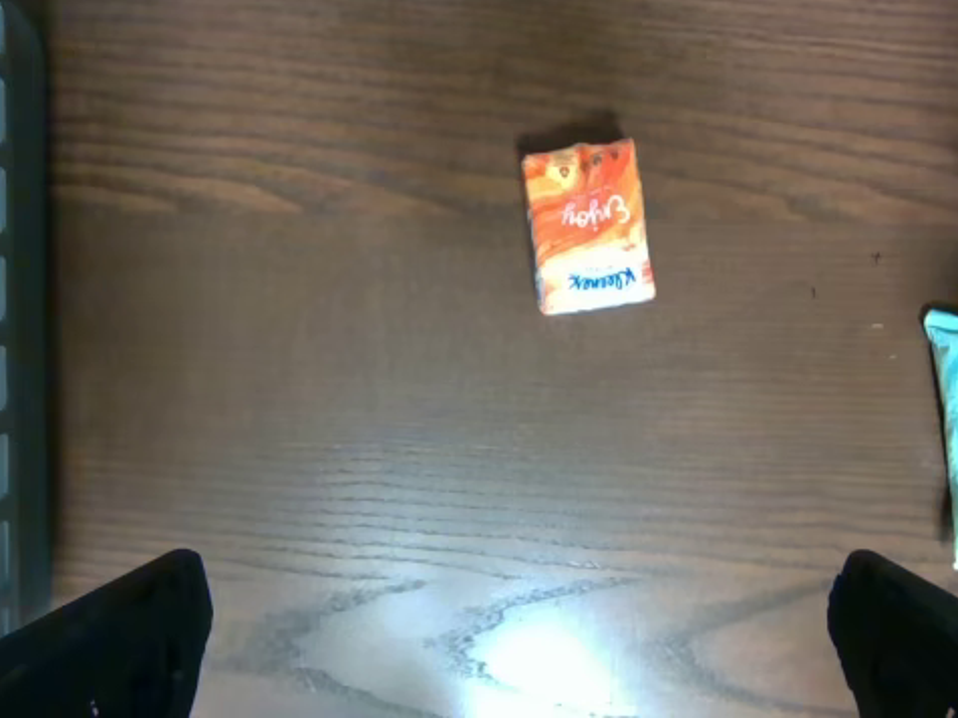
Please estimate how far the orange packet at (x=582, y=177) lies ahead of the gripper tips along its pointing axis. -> 22.9 cm
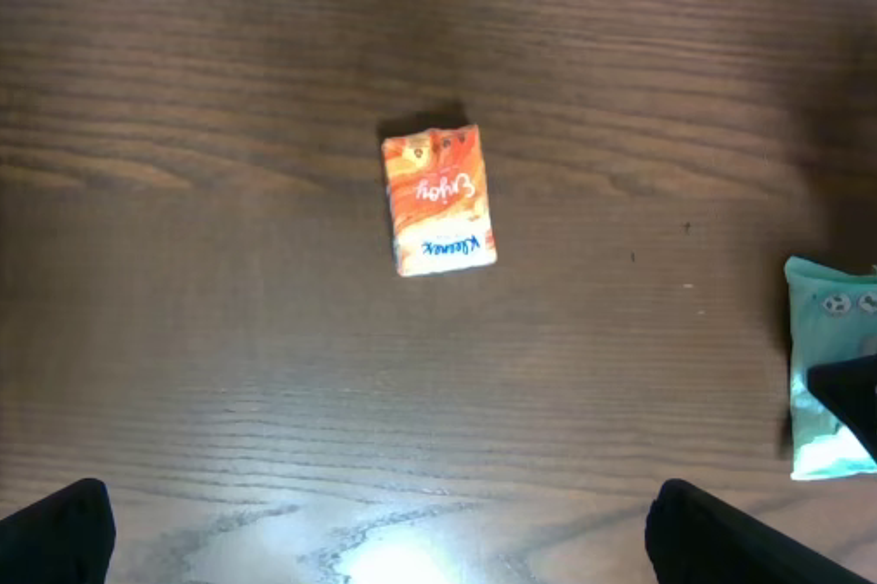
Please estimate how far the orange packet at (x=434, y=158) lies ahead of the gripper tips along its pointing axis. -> 22.9 cm
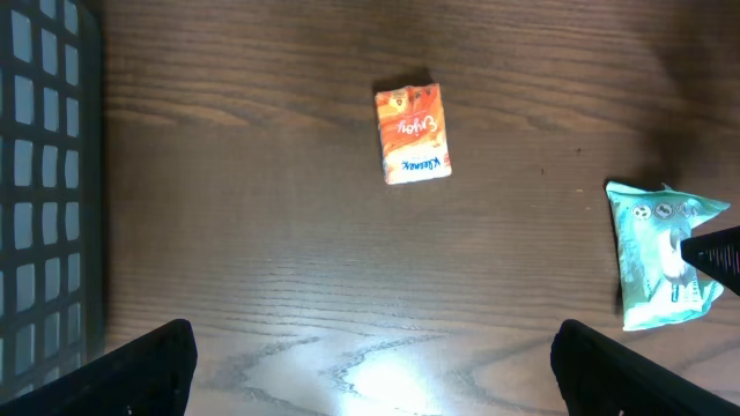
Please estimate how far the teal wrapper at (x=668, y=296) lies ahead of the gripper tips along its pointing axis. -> 16.6 cm
